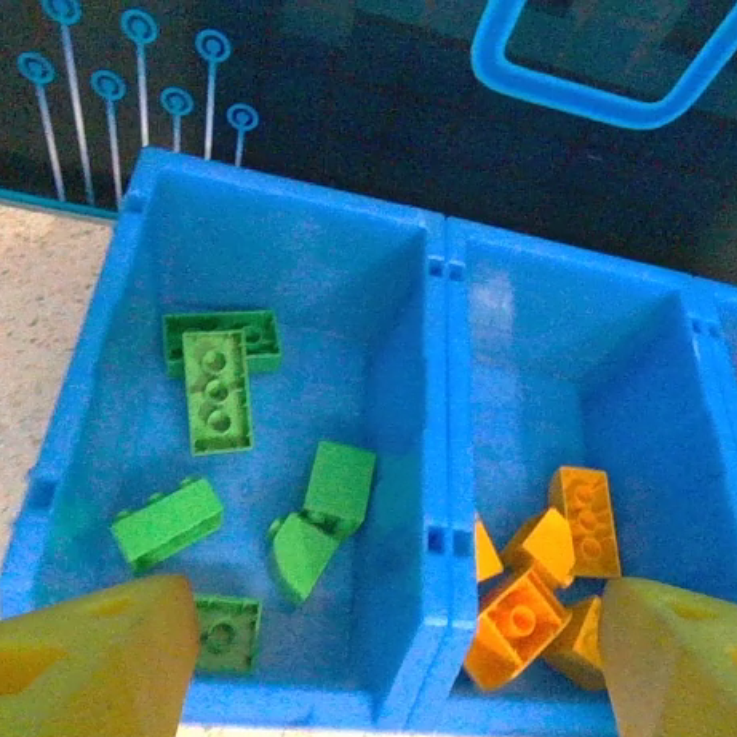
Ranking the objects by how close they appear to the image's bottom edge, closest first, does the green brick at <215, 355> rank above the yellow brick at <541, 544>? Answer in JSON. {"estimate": "no"}
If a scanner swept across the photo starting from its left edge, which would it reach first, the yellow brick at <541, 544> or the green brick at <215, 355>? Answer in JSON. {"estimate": "the green brick"}
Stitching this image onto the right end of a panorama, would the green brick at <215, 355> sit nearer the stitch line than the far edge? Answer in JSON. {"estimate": "yes"}
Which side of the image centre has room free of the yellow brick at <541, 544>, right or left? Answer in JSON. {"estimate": "left"}
